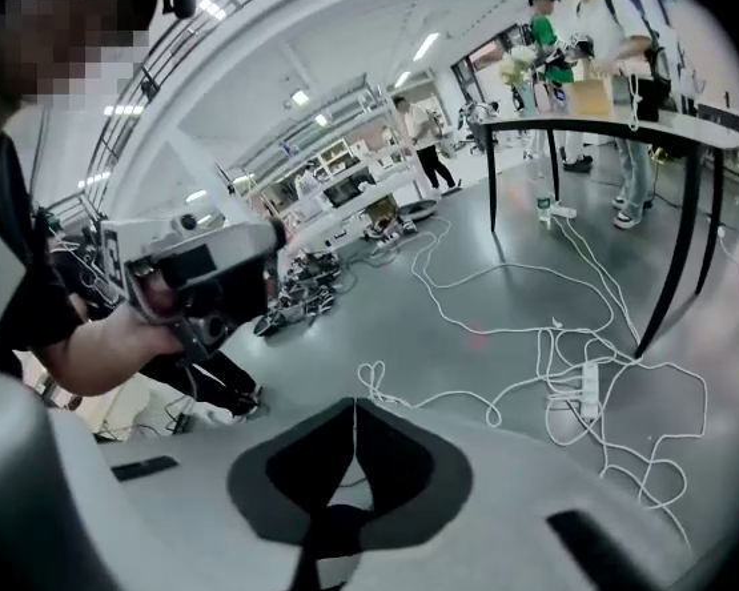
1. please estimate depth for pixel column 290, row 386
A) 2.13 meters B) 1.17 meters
B
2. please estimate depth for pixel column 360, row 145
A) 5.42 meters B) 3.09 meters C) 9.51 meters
A
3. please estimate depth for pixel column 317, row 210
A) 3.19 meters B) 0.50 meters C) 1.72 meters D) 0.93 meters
A
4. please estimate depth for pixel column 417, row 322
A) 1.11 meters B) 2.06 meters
A
